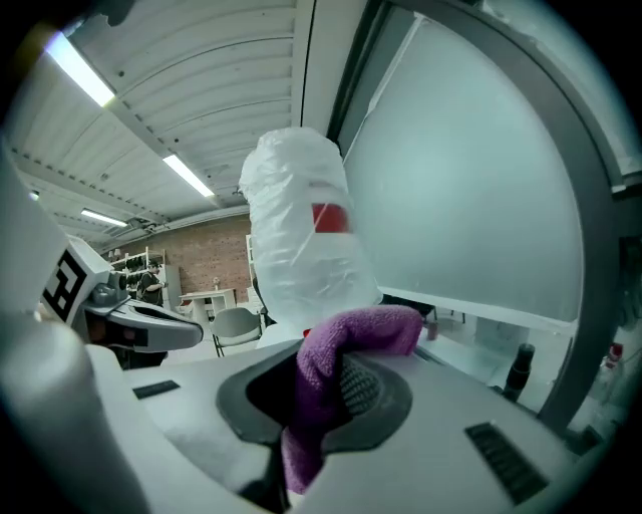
### How far away from the viewer does the purple cloth at [336, 346] sit? A rough figure will do. Don't use digits.
three inches

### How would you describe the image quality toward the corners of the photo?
The corners are darkened by strong vignetting from the wide-angle lens.

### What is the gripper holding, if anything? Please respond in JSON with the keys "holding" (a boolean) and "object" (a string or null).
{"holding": true, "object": "purple cloth"}

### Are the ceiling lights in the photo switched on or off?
Switched on

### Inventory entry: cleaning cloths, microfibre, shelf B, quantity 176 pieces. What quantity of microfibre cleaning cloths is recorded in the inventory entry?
176 pieces

### The spot at [279, 311] or the spot at [388, 310], which one's closer?
the spot at [388, 310]

